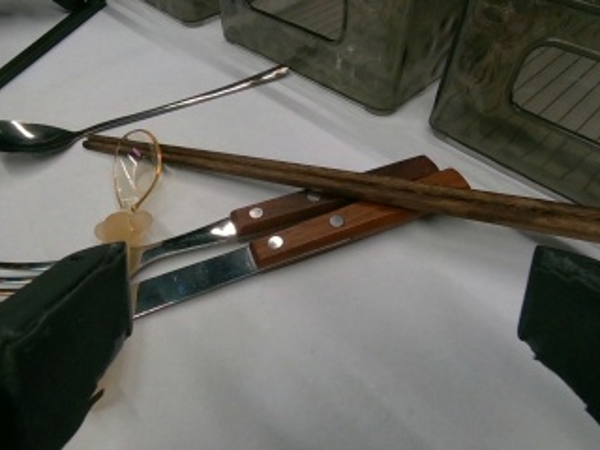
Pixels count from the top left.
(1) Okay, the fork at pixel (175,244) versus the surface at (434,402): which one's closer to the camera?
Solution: Closer: the surface at (434,402)
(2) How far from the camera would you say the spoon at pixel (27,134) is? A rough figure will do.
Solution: Maybe 21 centimetres.
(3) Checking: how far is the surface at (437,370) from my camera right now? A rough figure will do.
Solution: Looks like 14 centimetres.
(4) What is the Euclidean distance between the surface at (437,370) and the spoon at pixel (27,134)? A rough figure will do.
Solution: roughly 22 centimetres
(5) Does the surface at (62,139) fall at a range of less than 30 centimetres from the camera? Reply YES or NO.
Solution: YES
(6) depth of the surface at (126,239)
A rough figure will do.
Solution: I'd estimate 17 centimetres.
